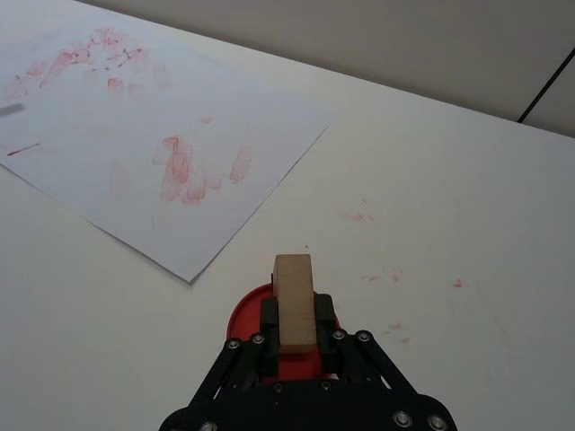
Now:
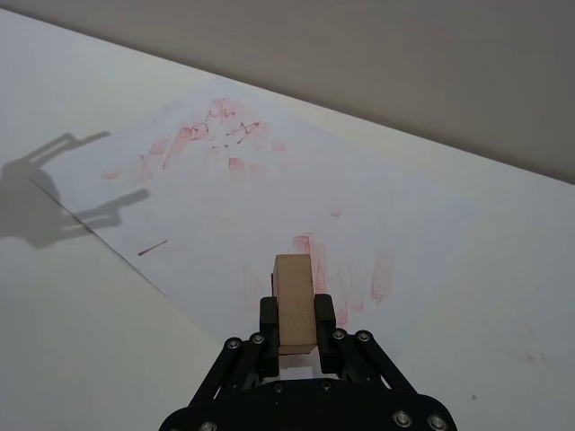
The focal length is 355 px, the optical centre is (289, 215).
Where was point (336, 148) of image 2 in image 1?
[213, 69]
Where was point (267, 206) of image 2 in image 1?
[141, 115]
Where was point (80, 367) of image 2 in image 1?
out of view
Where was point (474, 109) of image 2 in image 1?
[341, 33]
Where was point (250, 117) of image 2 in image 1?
[133, 44]
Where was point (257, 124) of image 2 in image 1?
[139, 50]
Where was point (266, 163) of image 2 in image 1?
[143, 81]
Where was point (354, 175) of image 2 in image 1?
[227, 89]
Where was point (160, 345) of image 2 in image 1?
[28, 226]
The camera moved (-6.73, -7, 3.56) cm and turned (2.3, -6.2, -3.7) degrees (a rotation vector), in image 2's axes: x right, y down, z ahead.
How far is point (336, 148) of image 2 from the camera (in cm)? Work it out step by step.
Match in image 1: (213, 69)
Lens distortion: small
Corrected for the turn = (213, 69) rotated by (-2.3, 6.2, 3.7) degrees = (262, 84)
Shift in x = 262 - 336 = -74 px
Pixels from centre = 262 - 289 = -27 px
Depth = (focal length * move right - pixels from centre * move ahead) / shift = (355 * (-6.73) - (-27) * 3.56) / (-74) = (-2389.15 - (-96.12)) / (-74) = -2293.03 / (-74) = 31.0 cm
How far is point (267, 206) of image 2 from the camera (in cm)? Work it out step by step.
Match in image 1: (141, 115)
Lens distortion: small
Corrected for the turn = (141, 115) rotated by (-2.3, 6.2, 3.7) degrees = (191, 126)
Shift in y = 126 - 206 = -80 px
Pixels from centre = 126 - 215 = -89 px
Depth = (focal length * move down - pixels from centre * move ahead) / shift = (355 * (-7) - (-89) * 3.56) / (-80) = (-2485 - (-316.84)) / (-80) = -2168.16 / (-80) = 27.1 cm
